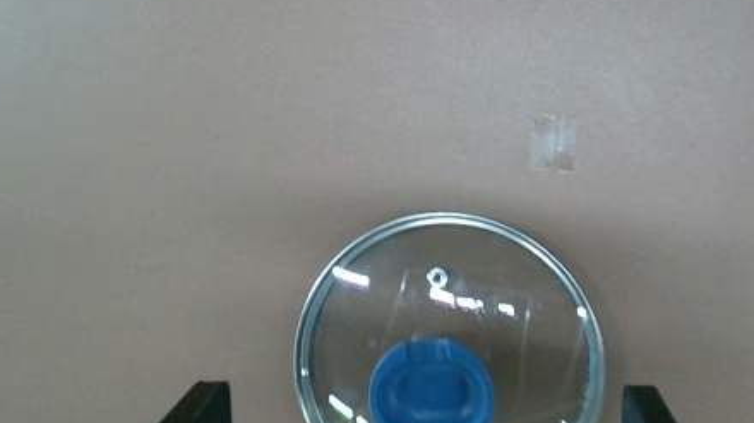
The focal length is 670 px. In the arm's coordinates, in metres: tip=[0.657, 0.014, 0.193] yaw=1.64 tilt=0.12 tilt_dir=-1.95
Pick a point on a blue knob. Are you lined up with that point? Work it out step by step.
Blue knob: at (434, 396)
Spot straight below the gripper: (492, 244)
Offset right in the image ≈ -0.026 m
Offset up in the image ≈ -0.065 m
Image right, in the arm's axes = (cos(yaw), sin(yaw)) = (cos(1.64), sin(1.64)) = (-0.069, 0.998)
Image up, in the arm's axes = (-sin(yaw), cos(yaw)) = (-0.998, -0.069)
Move = offset right × image right + offset up × image up = -0.026 × (-0.069, 0.998) + (-0.065) × (-0.998, -0.069) = (0.067, -0.021) m
Target = tip + move = (0.657, 0.014) + (0.067, -0.021) = (0.724, -0.007) m
Length of the move = √(0.067² + (-0.021)²) = 0.070 m
Lined up (within 0.02 m)? 0.070 ≥ 0.02, so no
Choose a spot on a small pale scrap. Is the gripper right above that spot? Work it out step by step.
Small pale scrap: at (556, 131)
Spot straight below the gripper: (492, 244)
Offset right in the image ≈ 0.035 m
Offset up in the image ≈ 0.062 m
Image right, in the arm's axes = (cos(yaw), sin(yaw)) = (cos(1.64), sin(1.64)) = (-0.069, 0.998)
Image up, in the arm's axes = (-sin(yaw), cos(yaw)) = (-0.998, -0.069)
Move = offset right × image right + offset up × image up = 0.035 × (-0.069, 0.998) + 0.062 × (-0.998, -0.069) = (-0.064, 0.031) m
Target = tip + move = (0.657, 0.014) + (-0.064, 0.031) = (0.593, 0.045) m
Length of the move = √((-0.064)² + 0.031²) = 0.071 m
Lined up (within 0.02 m)? 0.071 ≥ 0.02, so no
